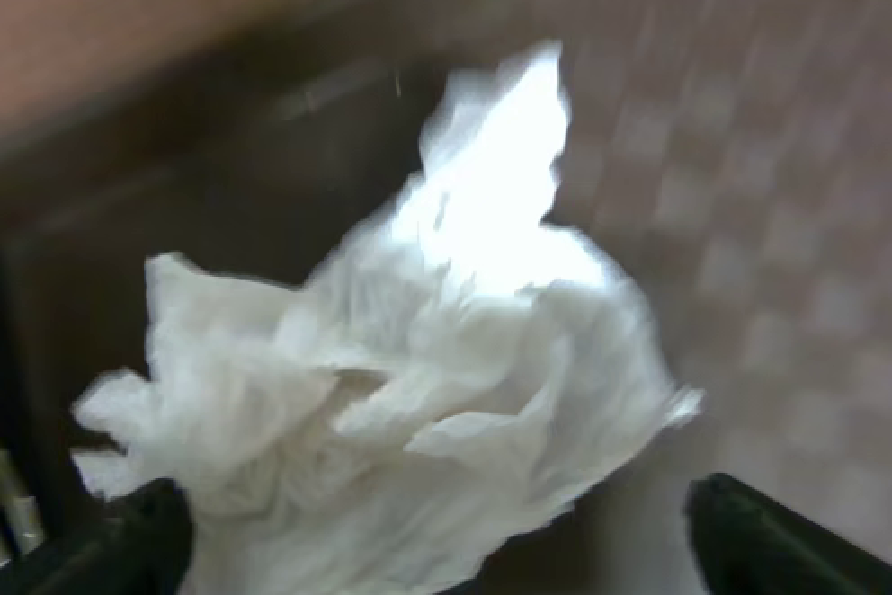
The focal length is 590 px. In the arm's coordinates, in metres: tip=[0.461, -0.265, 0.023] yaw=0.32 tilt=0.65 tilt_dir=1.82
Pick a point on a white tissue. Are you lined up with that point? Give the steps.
White tissue: at (382, 414)
Spot straight below the gripper: (429, 507)
Gap right in the picture ≈ -0.008 m
Gap up in the picture ≈ 0.015 m
Picture right, in the arm's axes = (cos(yaw), sin(yaw)) = (cos(0.32), sin(0.32)) = (0.949, 0.315)
Picture up, in the arm's axes = (-sin(yaw), cos(yaw)) = (-0.315, 0.949)
Move = gap right × picture right + gap up × picture up = -0.008 × (0.949, 0.315) + 0.015 × (-0.315, 0.949) = (-0.012, 0.012) m
New position = tip + move = (0.461, -0.265) + (-0.012, 0.012) = (0.449, -0.253) m
Length of the move = √((-0.012)² + 0.012²) = 0.017 m
Lined up (within 0.02 m)? 0.017 < 0.02, so yes
